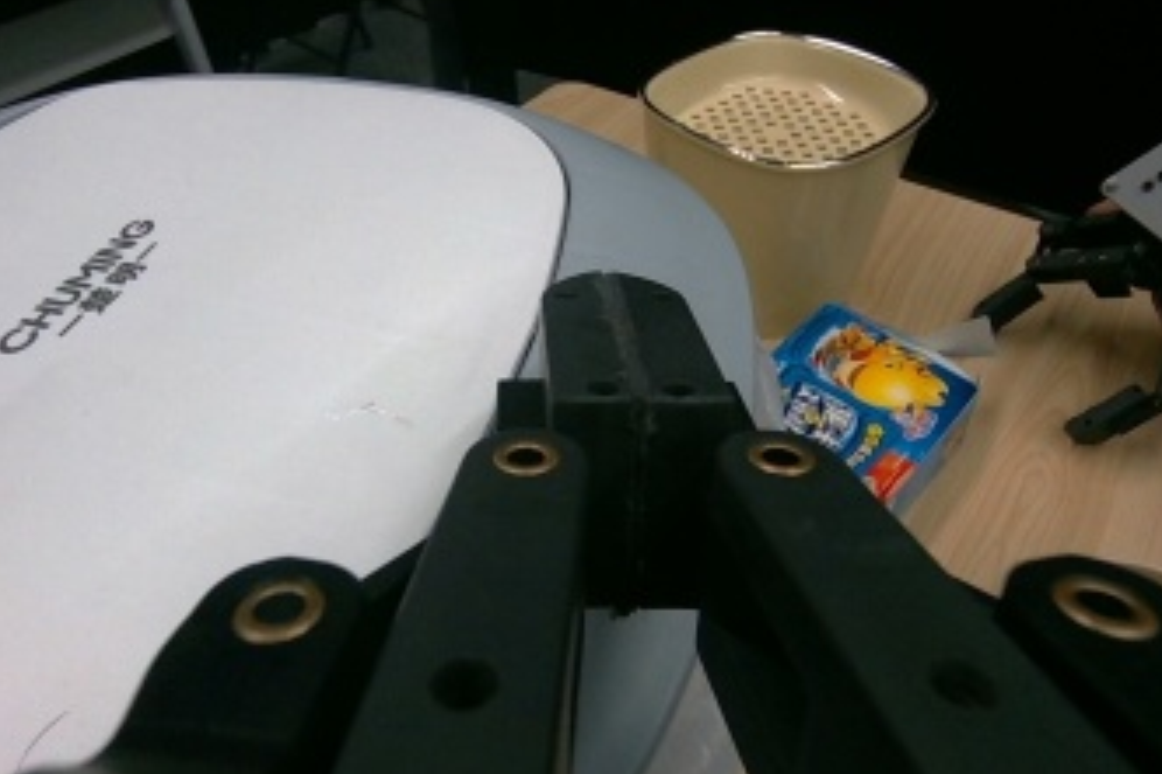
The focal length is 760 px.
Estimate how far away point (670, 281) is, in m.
0.13
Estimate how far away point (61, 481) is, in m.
0.10
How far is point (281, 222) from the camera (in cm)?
14.9
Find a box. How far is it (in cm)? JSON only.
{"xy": [880, 397], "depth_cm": 38.3}
